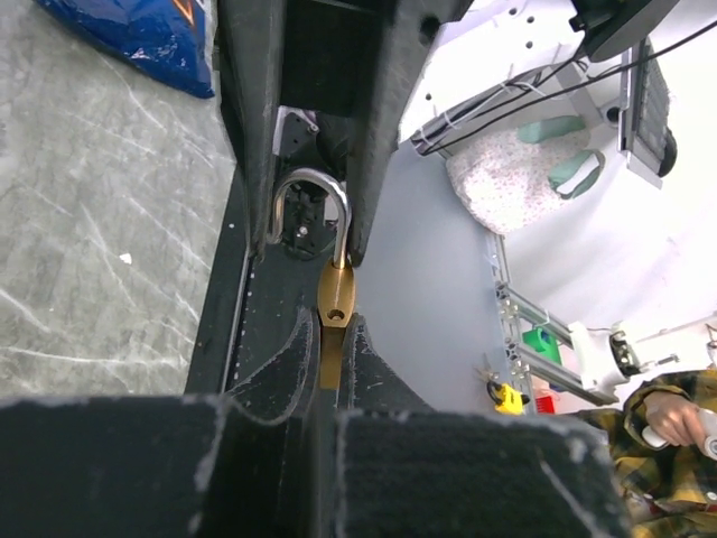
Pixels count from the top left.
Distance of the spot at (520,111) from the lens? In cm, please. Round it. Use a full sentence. From the viewpoint of this photo, the spot at (520,111) is 76 cm away.
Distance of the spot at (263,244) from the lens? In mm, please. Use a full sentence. The distance between the lens and the spot at (263,244) is 146 mm.
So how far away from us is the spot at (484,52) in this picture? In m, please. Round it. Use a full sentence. In this image, the depth of the spot at (484,52) is roughly 0.40 m.
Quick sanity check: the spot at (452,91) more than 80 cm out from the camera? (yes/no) no
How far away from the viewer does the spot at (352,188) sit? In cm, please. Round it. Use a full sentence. The estimated depth of the spot at (352,188) from the camera is 15 cm.
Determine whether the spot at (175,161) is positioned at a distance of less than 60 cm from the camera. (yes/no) yes
